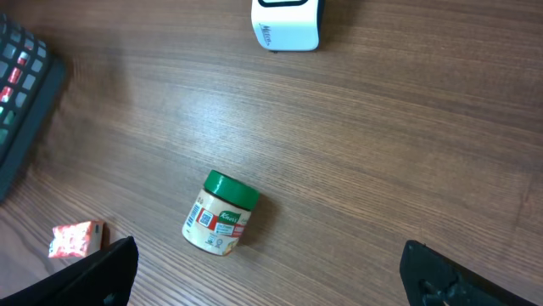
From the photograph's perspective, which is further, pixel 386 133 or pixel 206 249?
pixel 386 133

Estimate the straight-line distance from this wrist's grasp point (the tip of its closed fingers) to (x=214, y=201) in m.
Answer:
0.22

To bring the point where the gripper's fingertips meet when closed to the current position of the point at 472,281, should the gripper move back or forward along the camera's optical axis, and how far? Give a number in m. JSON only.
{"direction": "back", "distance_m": 0.030}

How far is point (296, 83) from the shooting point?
0.39 m

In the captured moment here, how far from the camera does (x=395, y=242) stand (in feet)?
0.97

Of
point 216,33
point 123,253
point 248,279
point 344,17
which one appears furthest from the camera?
point 216,33

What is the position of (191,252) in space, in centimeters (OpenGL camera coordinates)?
(-10.4, -13.4, -36.8)

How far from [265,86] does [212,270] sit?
261 mm

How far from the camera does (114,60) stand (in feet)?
1.70

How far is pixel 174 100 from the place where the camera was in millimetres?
446

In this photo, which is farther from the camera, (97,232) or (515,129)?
(97,232)

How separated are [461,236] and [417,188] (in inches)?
2.44

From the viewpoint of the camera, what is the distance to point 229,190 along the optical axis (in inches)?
11.80

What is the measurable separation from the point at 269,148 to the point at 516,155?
0.892ft

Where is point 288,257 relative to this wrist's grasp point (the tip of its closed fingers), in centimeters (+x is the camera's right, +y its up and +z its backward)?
(2.4, -9.1, -23.2)

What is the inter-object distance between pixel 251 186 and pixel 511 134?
0.978 feet

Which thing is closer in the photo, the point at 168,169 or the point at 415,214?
the point at 415,214

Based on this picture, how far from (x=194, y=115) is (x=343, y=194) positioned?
250 mm

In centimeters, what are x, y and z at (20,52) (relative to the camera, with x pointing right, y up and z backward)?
(-42.8, 17.2, -47.1)

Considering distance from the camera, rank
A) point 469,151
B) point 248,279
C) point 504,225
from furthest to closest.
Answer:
point 248,279 > point 469,151 > point 504,225

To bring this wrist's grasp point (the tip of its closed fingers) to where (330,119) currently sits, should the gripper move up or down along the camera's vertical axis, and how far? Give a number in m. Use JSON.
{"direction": "up", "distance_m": 0.077}

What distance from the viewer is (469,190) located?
0.947 ft

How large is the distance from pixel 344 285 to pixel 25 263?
0.51 m

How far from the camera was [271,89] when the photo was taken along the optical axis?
39.5 centimetres

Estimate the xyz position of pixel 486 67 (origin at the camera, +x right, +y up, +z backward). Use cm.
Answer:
(25.2, 9.8, -31.5)

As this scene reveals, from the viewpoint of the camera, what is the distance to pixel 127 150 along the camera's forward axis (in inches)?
17.68

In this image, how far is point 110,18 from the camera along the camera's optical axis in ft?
1.83
